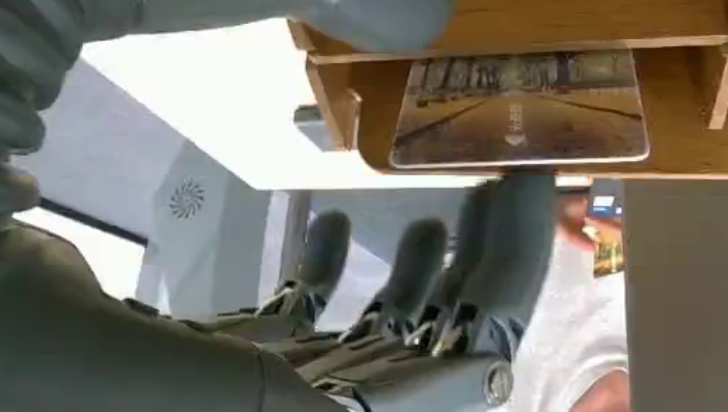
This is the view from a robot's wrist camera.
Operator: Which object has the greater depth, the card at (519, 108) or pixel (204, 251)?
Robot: Pixel (204, 251).
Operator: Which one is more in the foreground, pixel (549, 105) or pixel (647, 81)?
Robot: Pixel (549, 105).
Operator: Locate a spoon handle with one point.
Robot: I don't see a spoon handle.
